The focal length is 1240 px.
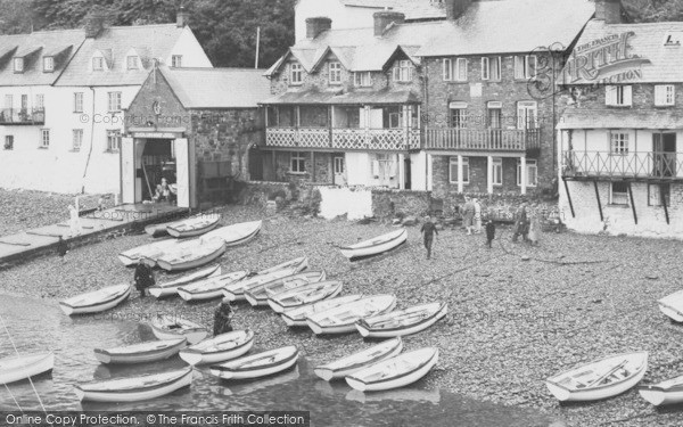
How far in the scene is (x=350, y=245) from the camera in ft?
183

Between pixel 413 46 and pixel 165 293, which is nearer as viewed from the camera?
pixel 165 293

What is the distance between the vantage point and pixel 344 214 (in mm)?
62719

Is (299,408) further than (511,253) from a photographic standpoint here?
No

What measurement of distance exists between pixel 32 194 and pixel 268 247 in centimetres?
2581

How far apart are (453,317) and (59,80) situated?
42514 millimetres

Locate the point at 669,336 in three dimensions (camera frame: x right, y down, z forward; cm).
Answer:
(1069, 400, 4050)

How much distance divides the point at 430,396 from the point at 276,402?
4808 millimetres

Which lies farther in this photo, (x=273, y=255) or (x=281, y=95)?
(x=281, y=95)

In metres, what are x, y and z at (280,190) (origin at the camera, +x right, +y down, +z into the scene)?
(-3.26, -1.22, 66.62)

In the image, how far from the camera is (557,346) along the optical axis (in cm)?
4066

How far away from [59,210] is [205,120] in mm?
11190

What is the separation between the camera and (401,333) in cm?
4338

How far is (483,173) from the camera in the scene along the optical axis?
6266 centimetres

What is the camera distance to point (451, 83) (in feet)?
208

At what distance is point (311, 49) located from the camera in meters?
70.5

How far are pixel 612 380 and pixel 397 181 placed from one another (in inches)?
1208

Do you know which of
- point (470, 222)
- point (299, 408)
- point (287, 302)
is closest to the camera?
point (299, 408)

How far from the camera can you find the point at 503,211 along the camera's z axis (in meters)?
57.7

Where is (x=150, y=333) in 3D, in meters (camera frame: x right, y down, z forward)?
(-7.33, 4.60, 47.84)

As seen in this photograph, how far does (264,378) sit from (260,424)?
4.14 metres

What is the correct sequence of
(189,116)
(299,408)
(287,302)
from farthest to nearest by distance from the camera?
(189,116) > (287,302) > (299,408)

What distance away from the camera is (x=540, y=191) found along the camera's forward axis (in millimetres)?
59062
